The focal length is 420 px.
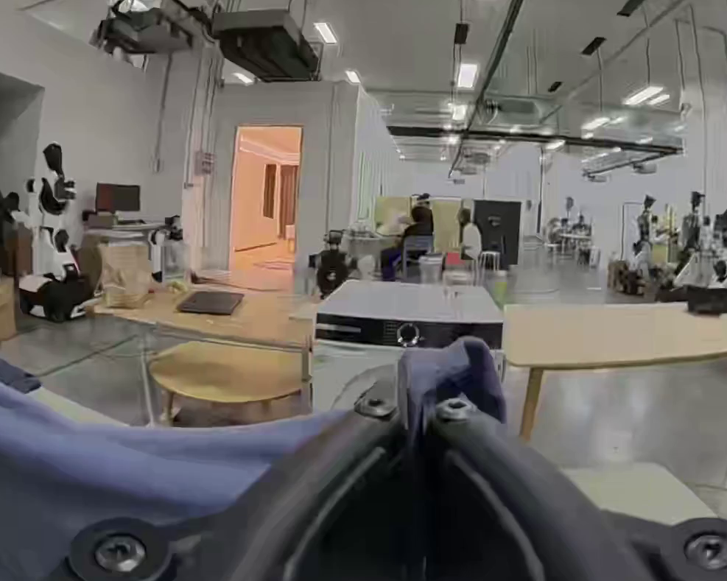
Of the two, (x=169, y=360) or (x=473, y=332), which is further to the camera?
(x=169, y=360)

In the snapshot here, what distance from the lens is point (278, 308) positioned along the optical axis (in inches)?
67.47

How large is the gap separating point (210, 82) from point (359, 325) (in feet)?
19.602

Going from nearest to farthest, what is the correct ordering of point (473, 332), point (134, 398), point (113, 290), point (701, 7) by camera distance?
point (473, 332) < point (113, 290) < point (134, 398) < point (701, 7)

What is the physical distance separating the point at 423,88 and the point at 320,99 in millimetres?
3052

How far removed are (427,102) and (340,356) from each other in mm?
7886

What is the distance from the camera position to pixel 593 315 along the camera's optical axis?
1627mm

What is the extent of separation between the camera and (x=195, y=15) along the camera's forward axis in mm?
4469

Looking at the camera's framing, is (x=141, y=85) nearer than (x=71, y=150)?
No

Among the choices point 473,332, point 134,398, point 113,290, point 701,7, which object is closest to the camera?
point 473,332

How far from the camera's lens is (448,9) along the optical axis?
644.3 centimetres

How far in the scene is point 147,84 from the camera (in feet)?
17.107

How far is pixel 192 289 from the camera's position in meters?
1.811

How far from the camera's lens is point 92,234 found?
159.68 inches

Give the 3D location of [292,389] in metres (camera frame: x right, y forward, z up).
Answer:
(-0.282, 1.646, -0.399)

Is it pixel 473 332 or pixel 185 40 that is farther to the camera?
pixel 185 40

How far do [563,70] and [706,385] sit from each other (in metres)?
7.556

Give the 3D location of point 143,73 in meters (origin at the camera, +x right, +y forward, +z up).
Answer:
(-3.362, 5.076, 2.975)

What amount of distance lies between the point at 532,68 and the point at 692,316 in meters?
7.824

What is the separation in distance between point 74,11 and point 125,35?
962 millimetres

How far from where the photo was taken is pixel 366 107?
6314 mm

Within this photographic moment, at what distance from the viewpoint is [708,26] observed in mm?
3830

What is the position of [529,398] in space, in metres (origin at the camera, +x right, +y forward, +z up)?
(0.520, 1.266, -0.367)
